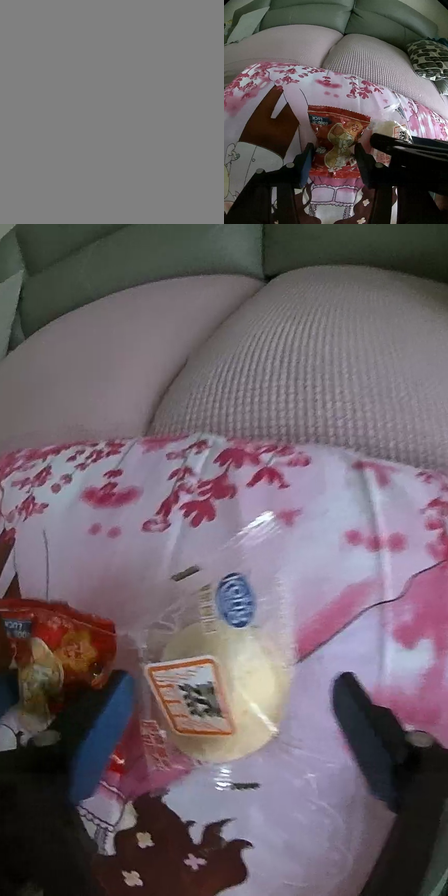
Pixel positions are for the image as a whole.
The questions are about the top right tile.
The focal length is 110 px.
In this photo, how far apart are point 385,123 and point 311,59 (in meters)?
0.290

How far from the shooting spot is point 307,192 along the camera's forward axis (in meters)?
0.096

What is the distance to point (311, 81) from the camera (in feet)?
0.646

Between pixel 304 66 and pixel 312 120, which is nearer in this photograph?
pixel 312 120

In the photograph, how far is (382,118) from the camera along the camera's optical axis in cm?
17.6

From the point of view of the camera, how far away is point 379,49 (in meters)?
0.386

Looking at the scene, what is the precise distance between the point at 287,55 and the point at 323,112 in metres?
0.294

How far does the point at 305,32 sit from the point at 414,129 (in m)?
0.603

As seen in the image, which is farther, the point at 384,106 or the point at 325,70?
the point at 325,70

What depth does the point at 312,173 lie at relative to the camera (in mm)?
102

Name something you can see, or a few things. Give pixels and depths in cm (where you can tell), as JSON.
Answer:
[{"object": "black-and-white patterned cushion", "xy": [432, 60]}, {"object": "bun", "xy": [391, 127], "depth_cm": 11.8}, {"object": "pink blossom tablecloth", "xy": [265, 107], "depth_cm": 14.1}, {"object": "red peanut snack packet", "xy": [342, 137], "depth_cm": 10.5}]

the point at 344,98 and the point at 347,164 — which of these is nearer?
the point at 347,164

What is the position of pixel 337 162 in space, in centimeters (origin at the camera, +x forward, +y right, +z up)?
(9.7, 0.1, -5.1)

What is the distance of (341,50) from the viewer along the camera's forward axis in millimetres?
341

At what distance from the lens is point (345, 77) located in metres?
0.230

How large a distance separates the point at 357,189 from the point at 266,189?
111mm

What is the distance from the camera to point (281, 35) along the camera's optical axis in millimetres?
385

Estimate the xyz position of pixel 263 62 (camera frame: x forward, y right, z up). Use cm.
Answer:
(22.2, -20.0, 14.2)
